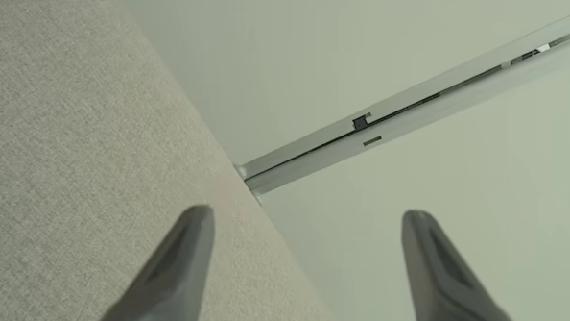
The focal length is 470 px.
**Estimate how far from the lens the point at 508,91 is. [cm]**
Approximately 81.8 centimetres

**Which is nearer to us in this shot, the point at 184,60 or the point at 131,198?**
The point at 131,198

**For the point at 76,120 and the point at 460,31, which is farther from the camera?**
The point at 460,31

**Between the point at 362,77 and the point at 236,226, which is further from where the shot was taken?**
The point at 362,77

